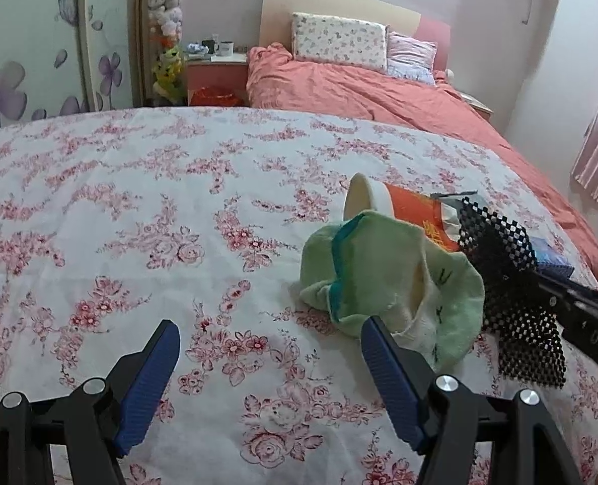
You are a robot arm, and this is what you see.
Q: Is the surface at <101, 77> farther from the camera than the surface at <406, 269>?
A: Yes.
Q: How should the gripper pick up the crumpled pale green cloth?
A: It should pinch a raised fold of the cloth gently and lift it slowly, so that nearby items are not dragged along.
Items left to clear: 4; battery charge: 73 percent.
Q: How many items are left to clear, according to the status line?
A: There are 4 items left to clear.
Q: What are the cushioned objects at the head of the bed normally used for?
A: Supporting the head during sleep
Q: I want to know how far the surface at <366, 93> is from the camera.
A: 143.4 centimetres, roughly.
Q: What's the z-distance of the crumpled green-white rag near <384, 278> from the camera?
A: Roughly 15.2 centimetres.
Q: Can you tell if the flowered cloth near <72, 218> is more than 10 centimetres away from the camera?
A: Yes.
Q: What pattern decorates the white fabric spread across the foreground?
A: Red and pink flowers
